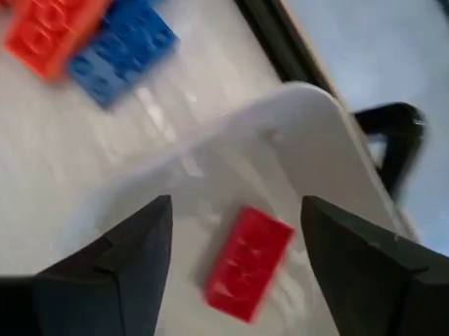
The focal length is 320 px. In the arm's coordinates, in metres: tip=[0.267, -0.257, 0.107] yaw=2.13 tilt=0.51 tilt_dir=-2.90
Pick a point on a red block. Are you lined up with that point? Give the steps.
Red block: at (248, 262)
Spot straight below the gripper: (191, 205)
Gap right in the image ≈ 0.035 m
Gap up in the image ≈ -0.036 m
Image right, in the arm's axes = (cos(yaw), sin(yaw)) = (cos(2.13), sin(2.13)) = (-0.531, 0.848)
Image up, in the arm's axes = (-sin(yaw), cos(yaw)) = (-0.848, -0.531)
Move = gap right * image right + gap up * image up = 0.035 * (-0.531, 0.848) + (-0.036) * (-0.848, -0.531) = (0.012, 0.049) m
Goal = tip + move = (0.267, -0.257) + (0.012, 0.049) = (0.279, -0.208) m
Distance to move = sqrt(0.012^2 + 0.049^2) = 0.050 m
Lined up (within 0.02 m)? 0.050 >= 0.02, so no
